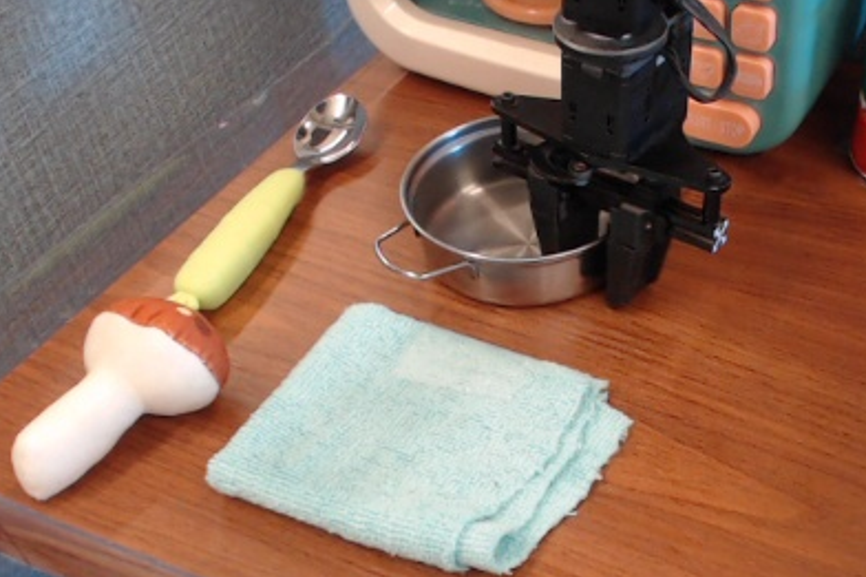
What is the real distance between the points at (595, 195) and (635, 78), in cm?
5.6
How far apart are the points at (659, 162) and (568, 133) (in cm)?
3.5
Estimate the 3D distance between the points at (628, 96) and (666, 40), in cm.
2.3
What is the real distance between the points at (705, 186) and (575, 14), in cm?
7.4
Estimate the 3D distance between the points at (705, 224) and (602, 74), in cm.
6.6
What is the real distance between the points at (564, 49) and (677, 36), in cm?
4.7
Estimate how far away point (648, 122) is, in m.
0.491
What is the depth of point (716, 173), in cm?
48.3
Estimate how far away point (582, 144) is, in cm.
49.1
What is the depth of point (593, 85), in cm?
47.2
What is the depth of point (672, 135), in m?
0.499
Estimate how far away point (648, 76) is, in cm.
47.6
